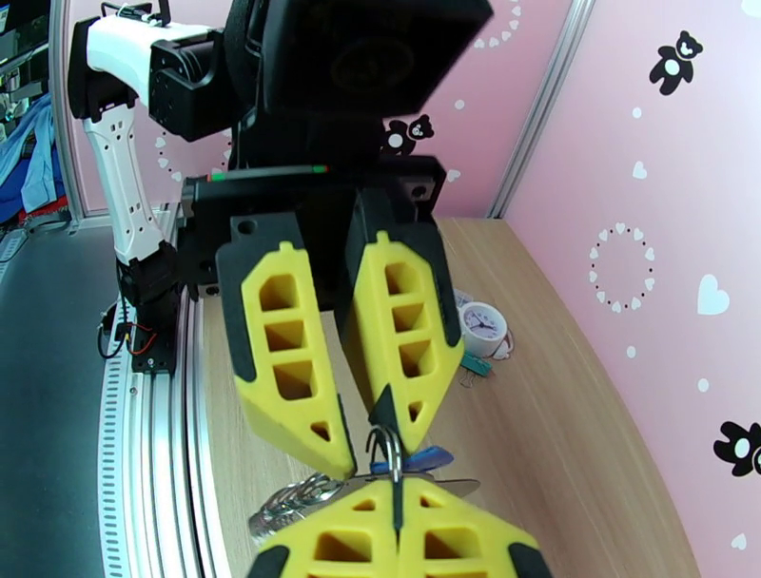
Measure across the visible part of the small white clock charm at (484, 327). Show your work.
Actual size ≈ 9.3 cm
Edges: (479, 302), (490, 355)
Size in the image = √((490 − 479)² + (355 − 302)²) = 54 px
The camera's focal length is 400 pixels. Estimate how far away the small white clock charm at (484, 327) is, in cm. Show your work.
Distance from the camera = focal length × actual size / size in the image = 400 × 9.3 / 54 = 68.9 cm
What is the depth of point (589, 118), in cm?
71.3
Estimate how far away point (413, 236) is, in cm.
12.6
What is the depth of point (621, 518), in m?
0.479
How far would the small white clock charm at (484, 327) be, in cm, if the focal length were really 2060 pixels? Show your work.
Distance from the camera = focal length × actual size / size in the image = 2060 × 9.3 / 54 = 354.8 cm
